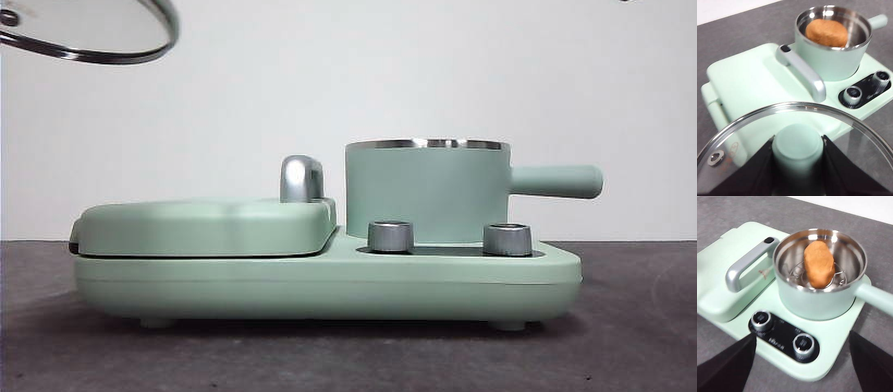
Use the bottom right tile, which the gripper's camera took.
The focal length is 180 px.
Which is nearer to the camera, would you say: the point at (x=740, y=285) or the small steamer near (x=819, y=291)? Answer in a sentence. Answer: In the depth comparison of the point at (x=740, y=285) and the small steamer near (x=819, y=291), the closer one is the small steamer near (x=819, y=291).
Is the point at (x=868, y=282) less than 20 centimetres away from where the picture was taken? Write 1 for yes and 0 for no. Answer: 0
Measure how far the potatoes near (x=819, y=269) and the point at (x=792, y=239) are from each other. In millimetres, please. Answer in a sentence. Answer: The direct distance between the potatoes near (x=819, y=269) and the point at (x=792, y=239) works out to 88 millimetres.
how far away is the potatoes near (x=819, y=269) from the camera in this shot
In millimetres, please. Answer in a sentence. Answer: From the lens, the potatoes near (x=819, y=269) is about 301 millimetres away.
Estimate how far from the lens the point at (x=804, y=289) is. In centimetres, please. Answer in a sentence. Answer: Measured from the camera, the point at (x=804, y=289) is 26.7 centimetres away.
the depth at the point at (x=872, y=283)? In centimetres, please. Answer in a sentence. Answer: The point at (x=872, y=283) sits 44.9 centimetres from the camera.
